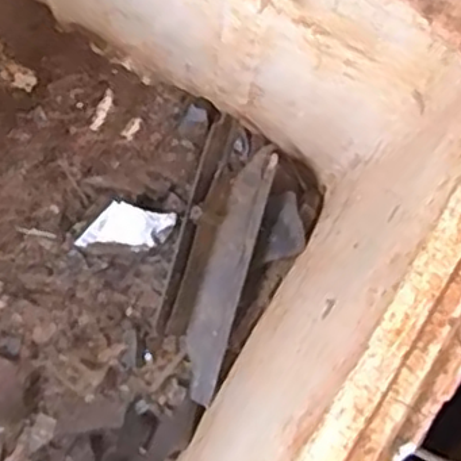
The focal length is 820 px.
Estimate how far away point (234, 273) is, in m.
0.551
